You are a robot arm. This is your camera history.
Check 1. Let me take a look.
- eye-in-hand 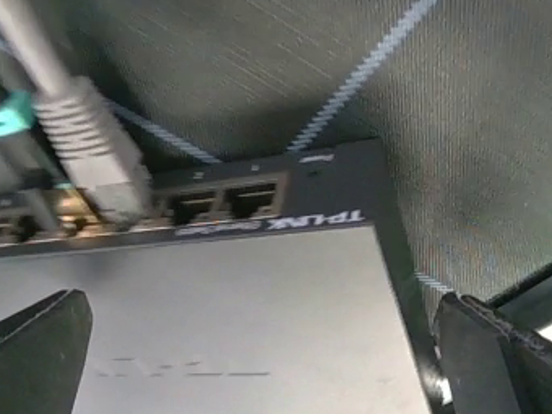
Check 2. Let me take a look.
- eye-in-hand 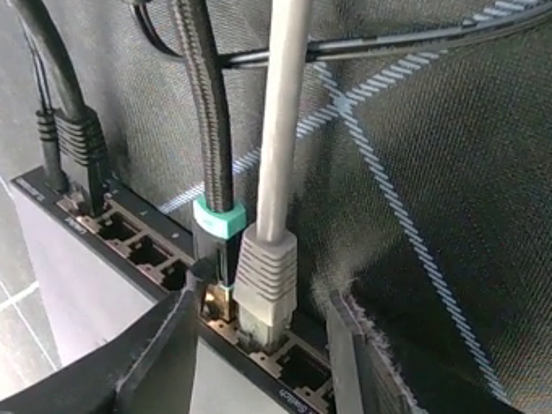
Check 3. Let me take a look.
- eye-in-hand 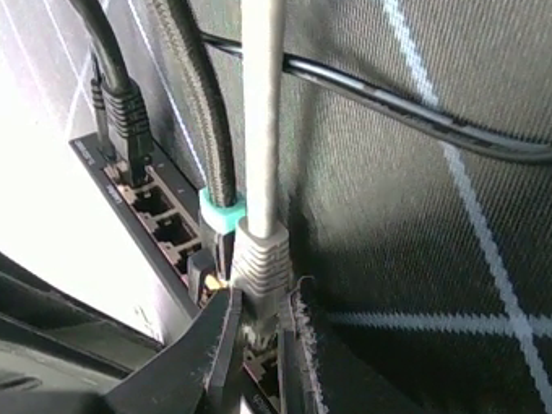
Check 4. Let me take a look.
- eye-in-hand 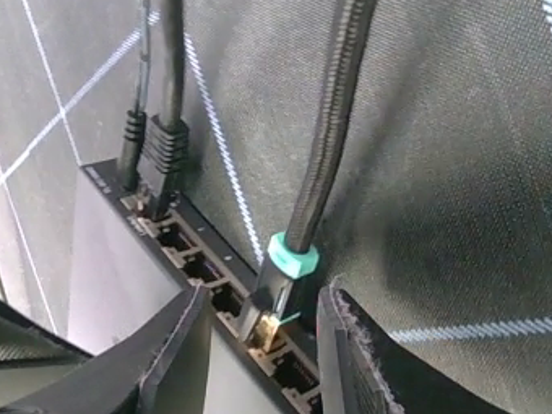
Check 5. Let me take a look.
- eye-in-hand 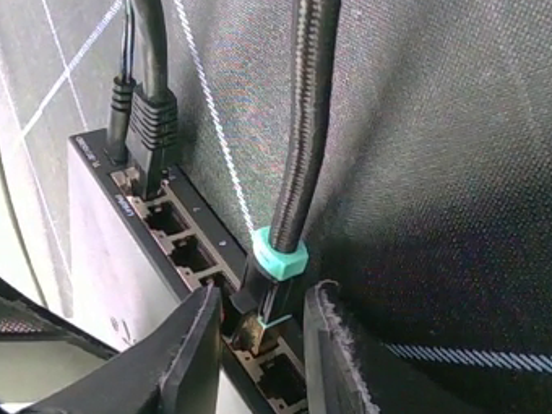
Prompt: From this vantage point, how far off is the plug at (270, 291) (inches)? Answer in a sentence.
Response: Measured from the camera, the plug at (270, 291) is 5.4 inches away.

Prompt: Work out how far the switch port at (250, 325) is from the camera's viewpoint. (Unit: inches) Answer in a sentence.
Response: The camera depth at the switch port at (250, 325) is 5.9 inches.

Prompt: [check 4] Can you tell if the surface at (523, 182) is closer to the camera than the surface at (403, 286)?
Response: yes

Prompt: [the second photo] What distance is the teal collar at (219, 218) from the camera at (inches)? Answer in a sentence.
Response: From the lens, the teal collar at (219, 218) is about 5.6 inches away.

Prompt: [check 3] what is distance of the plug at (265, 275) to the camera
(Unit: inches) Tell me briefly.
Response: The plug at (265, 275) sits 5.4 inches from the camera.

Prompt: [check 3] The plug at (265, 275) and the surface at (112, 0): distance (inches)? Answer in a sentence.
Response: Between the plug at (265, 275) and the surface at (112, 0), the distance is 4.2 inches.

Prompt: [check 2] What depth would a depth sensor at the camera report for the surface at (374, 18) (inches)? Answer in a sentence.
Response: The camera sees the surface at (374, 18) at a depth of 4.3 inches.

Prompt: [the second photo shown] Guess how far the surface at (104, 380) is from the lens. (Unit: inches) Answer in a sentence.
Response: The surface at (104, 380) appears at a camera distance of 3.4 inches.

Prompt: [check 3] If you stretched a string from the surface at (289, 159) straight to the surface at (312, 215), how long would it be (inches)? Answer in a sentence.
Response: In the real scene, the surface at (289, 159) and the surface at (312, 215) are separated by 0.5 inches, point to point.

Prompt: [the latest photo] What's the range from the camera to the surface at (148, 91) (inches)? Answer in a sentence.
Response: As far as I can tell, the surface at (148, 91) is 6.4 inches from the camera.

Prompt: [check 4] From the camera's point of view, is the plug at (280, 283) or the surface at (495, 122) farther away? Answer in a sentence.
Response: Of the surface at (495, 122) and the plug at (280, 283), the one farther from the camera is the plug at (280, 283).

